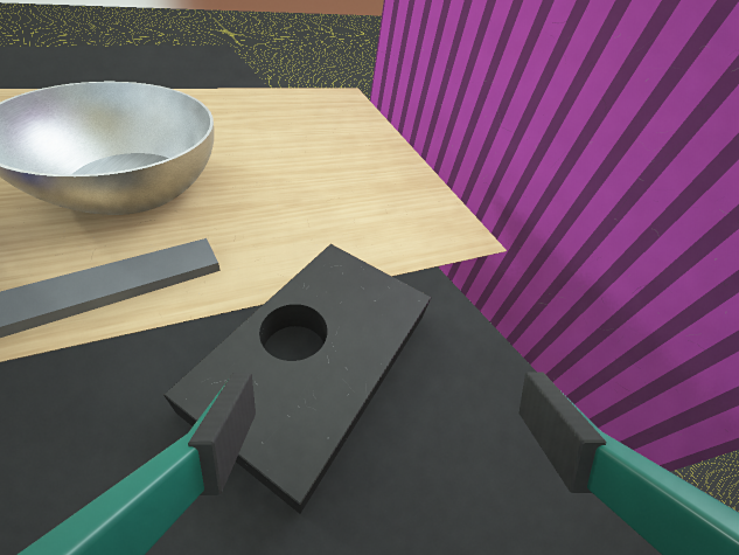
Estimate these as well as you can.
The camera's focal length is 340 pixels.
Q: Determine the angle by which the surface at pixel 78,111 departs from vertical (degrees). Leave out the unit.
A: 22
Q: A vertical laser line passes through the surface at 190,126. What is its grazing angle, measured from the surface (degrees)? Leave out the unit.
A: 27
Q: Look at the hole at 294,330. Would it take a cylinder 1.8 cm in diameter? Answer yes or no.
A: Yes
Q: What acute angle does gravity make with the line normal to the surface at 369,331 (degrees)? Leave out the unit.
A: 0
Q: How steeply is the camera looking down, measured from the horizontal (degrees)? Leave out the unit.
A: 47
